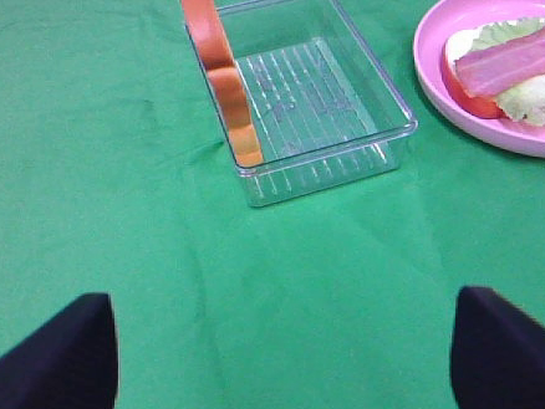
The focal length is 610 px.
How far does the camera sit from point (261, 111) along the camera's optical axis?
1.671ft

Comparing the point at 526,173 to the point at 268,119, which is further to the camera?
the point at 268,119

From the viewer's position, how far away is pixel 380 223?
17.08 inches

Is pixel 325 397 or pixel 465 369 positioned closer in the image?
pixel 465 369

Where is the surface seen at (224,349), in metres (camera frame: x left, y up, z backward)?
(0.029, -0.089, -0.383)

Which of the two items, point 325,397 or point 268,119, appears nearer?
point 325,397

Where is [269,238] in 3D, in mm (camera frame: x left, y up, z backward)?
(2, -23, -431)

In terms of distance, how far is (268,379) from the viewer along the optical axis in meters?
0.370

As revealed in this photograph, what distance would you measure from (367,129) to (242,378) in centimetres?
22.1

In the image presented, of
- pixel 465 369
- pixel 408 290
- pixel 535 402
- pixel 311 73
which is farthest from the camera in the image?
pixel 311 73

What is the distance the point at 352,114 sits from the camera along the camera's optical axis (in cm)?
50.0

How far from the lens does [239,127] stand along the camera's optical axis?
0.434 meters

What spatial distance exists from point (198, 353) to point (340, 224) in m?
0.132

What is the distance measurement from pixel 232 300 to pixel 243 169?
8.6 centimetres

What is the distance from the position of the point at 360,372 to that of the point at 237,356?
0.074 m

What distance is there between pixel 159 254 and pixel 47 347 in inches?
13.25

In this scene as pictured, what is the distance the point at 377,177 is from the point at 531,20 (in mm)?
203

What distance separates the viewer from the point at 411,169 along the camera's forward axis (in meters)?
0.462

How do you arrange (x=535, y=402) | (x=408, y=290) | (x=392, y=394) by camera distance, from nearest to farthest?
(x=535, y=402) → (x=392, y=394) → (x=408, y=290)

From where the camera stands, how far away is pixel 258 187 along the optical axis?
441 millimetres

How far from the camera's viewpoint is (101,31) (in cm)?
59.0

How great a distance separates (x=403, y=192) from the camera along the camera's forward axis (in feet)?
1.475

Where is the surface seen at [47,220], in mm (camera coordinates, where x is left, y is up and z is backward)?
(163, -11, -453)
